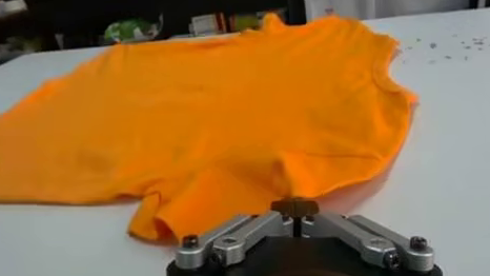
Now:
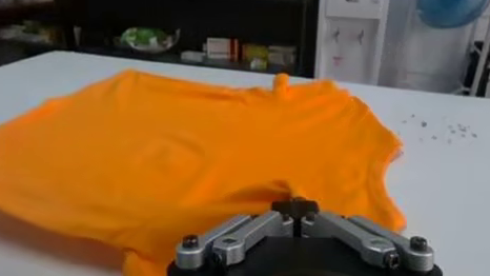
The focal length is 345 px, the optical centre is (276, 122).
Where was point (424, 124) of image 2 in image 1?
[433, 46]
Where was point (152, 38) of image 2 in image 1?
[136, 29]
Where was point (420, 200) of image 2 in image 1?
[443, 126]
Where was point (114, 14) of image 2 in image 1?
[93, 12]
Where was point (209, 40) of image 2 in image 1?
[194, 20]
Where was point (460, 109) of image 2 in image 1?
[470, 23]
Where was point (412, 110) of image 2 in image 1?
[417, 34]
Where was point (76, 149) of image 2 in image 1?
[44, 145]
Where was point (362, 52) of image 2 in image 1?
out of view
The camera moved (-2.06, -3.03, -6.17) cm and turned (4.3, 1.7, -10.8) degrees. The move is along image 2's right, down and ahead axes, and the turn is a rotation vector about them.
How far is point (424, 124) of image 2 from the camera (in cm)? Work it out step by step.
Match in image 1: (433, 46)
Lens distortion: small
Without the rotation = (433, 46) rotated by (-4.3, -1.7, 10.8) degrees = (428, 102)
Parallax in y = 102 - 124 = -22 px
Pixels from centre = 102 - 122 = -20 px
Depth = (focal length * move down - pixels from centre * move ahead) / parallax = (345 * (-3.03) - (-20) * (-6.17)) / (-22) = (-1045.35 - 123.4) / (-22) = -1168.75 / (-22) = 53.1 cm
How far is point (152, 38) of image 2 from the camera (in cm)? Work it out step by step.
Match in image 1: (136, 29)
Lens distortion: small
Without the rotation = (136, 29) rotated by (-4.3, -1.7, 10.8) degrees = (144, 30)
Parallax in x = 144 - 152 = -8 px, too small to triangulate
Depth: about 192.5 cm
